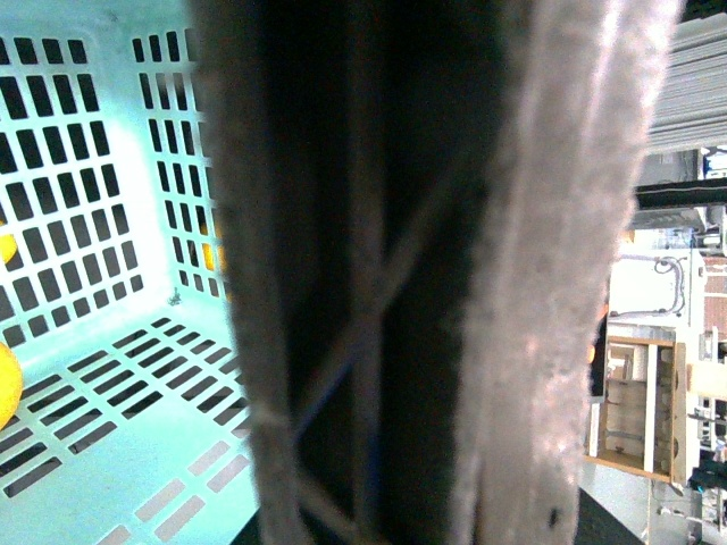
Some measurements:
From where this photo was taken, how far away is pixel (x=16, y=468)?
~7.5 inches

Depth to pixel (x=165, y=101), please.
~8.8 inches

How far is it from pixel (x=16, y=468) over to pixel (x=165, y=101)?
~7.0 inches

